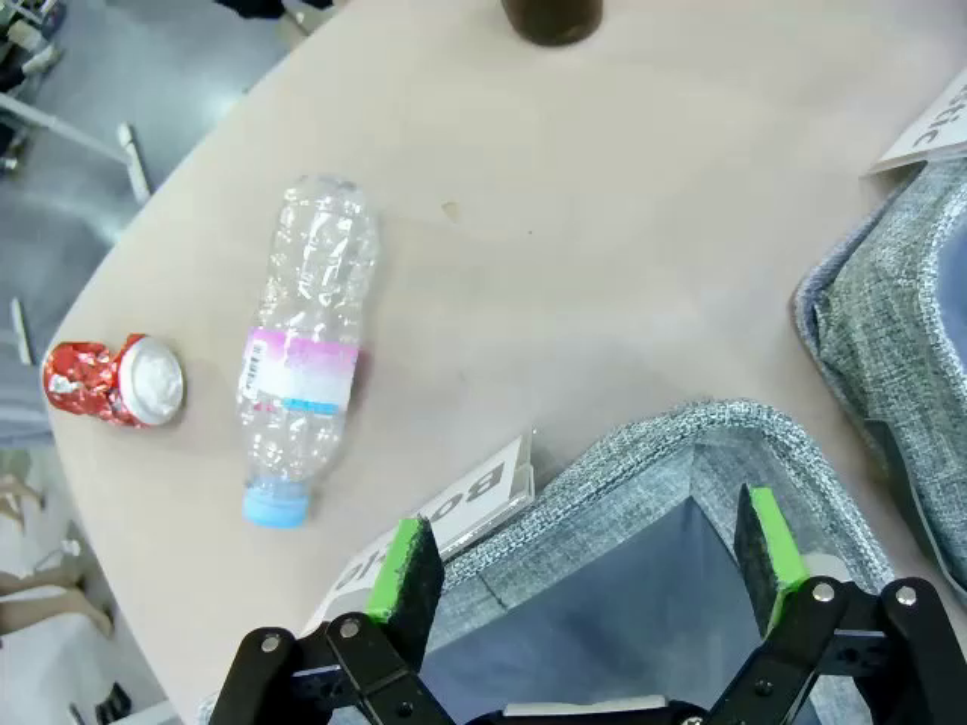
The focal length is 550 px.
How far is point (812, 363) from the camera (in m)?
0.218
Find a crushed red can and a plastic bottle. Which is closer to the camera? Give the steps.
Crushed red can: pixel (132, 388), depth ≈ 27.8 cm
Plastic bottle: pixel (304, 339), depth ≈ 23.6 cm
Depths: 23.6 < 27.8
Answer: plastic bottle
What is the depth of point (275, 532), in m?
0.290
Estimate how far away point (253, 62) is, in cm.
142.9
